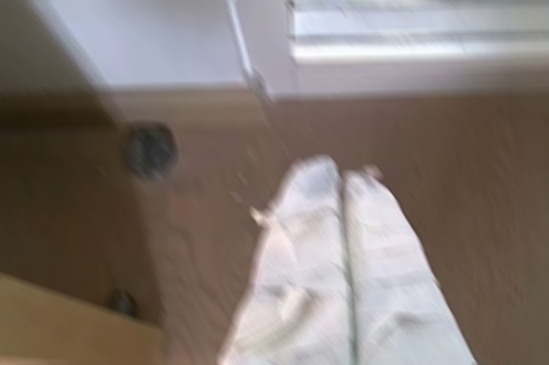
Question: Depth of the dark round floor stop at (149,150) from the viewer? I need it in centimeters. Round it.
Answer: 75

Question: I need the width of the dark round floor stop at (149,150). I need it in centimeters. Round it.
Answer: 6

